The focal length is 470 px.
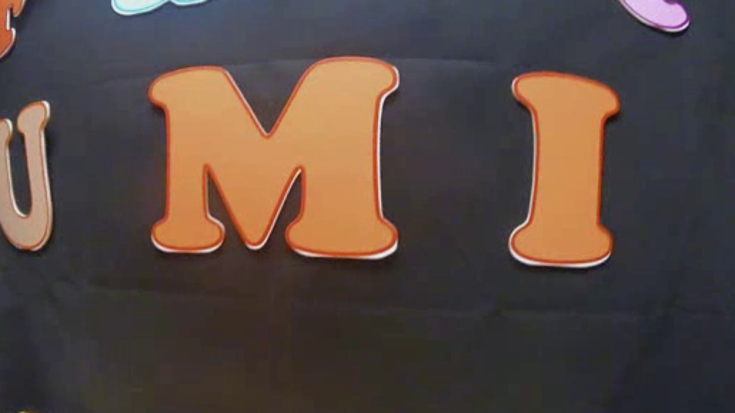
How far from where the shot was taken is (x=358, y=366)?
0.621 m

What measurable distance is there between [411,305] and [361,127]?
0.279m

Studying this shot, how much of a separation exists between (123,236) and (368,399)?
0.475 m

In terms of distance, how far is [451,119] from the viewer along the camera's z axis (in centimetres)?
61.0

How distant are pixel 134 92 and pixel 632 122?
2.523 ft

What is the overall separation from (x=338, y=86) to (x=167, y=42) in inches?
11.85

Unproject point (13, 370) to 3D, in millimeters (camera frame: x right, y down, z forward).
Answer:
(-690, 334, 642)

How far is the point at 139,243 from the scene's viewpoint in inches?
24.99

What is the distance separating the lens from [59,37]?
0.652 metres

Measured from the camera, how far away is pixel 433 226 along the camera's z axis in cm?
61.2

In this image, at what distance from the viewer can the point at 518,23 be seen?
63.1cm

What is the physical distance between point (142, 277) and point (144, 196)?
144mm

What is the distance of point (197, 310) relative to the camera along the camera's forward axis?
62.6 cm

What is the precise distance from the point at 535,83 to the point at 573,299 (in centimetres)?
35.1

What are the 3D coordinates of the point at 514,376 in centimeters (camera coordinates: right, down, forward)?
(22.9, 27.3, 61.5)

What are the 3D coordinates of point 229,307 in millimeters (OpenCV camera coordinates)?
(-200, 164, 624)

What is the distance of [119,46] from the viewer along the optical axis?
65.1 centimetres

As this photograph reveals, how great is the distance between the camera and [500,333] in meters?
0.615
